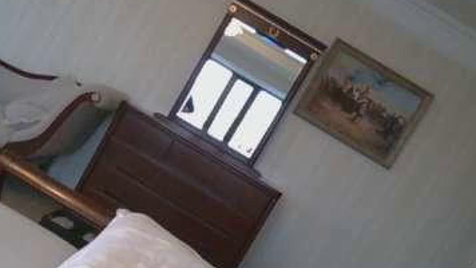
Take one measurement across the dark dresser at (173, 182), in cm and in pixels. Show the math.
Actual span ≈ 110.8 cm
Edge pixels: (102, 143), (258, 229)
Apparent span = √((258 - 102)² + (229 - 143)²) = 178 px
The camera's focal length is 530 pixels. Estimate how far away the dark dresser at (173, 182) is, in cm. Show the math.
Distance = focal length × actual span / apparent span = 530 × 110.8 / 178 = 329.9 cm
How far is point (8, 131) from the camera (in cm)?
306.4
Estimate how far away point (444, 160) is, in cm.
368.7
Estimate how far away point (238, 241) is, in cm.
330.8
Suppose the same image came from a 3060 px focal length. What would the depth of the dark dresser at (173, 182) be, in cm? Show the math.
Distance = focal length × actual span / apparent span = 3060 × 110.8 / 178 = 1904.8 cm
